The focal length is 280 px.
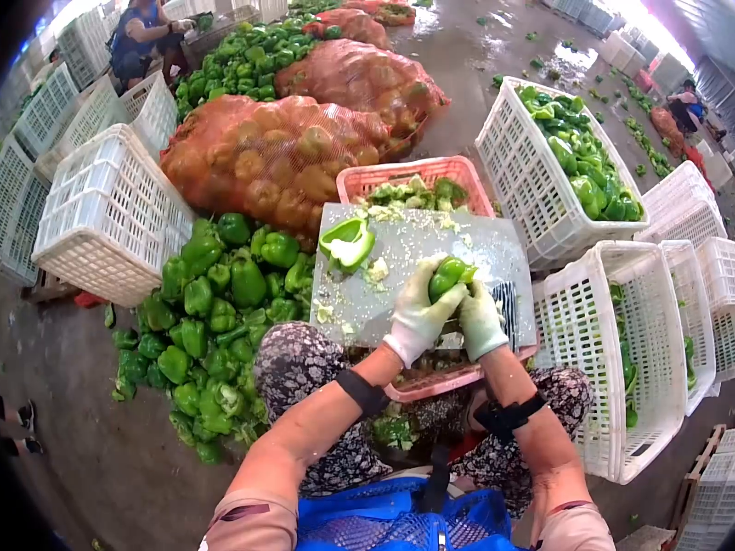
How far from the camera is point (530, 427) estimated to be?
0.276m

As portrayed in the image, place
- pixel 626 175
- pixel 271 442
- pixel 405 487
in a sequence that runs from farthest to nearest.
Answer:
pixel 626 175 → pixel 405 487 → pixel 271 442

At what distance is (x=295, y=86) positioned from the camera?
0.892m

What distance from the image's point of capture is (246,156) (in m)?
0.645

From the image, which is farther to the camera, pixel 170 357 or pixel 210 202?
pixel 210 202

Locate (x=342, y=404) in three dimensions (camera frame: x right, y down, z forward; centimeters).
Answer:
(-3.2, 15.2, 30.8)

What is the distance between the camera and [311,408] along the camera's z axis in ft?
0.984

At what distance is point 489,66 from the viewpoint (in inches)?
47.96

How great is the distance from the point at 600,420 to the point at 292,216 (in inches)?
33.83

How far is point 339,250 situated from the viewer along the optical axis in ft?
1.674

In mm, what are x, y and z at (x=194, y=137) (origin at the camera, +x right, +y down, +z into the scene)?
(-555, -420, 682)

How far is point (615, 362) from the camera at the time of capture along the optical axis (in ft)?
1.099

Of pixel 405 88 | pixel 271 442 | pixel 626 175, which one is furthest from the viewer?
pixel 405 88

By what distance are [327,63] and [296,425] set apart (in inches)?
43.66

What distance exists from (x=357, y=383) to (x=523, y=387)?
21.0 cm

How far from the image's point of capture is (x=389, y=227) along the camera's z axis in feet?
1.895

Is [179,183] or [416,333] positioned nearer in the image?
[416,333]

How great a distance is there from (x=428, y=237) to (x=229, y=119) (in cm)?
68.1

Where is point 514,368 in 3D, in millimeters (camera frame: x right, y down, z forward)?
(183, 120, 309)

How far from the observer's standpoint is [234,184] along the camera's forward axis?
0.667 m

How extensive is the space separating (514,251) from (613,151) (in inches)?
20.18

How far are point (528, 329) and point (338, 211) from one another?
475 mm

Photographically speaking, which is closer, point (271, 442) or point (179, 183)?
point (271, 442)
